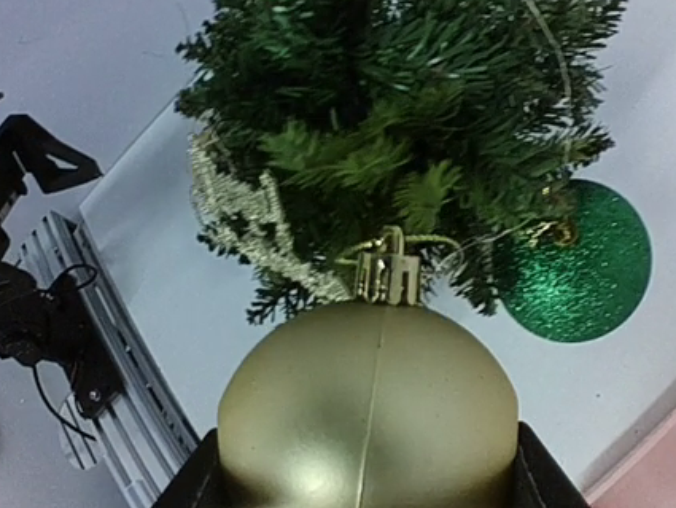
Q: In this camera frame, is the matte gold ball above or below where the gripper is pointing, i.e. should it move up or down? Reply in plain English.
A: Going by the hand-eye camera, the hand must shift toward the matte gold ball up.
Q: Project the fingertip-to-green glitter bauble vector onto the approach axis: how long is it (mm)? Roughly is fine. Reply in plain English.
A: The green glitter bauble lies ahead of the gripper tips, along the gripper axis, by 108 millimeters.
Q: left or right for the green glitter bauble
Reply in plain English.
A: Relative to my fingers, the green glitter bauble is on my right.
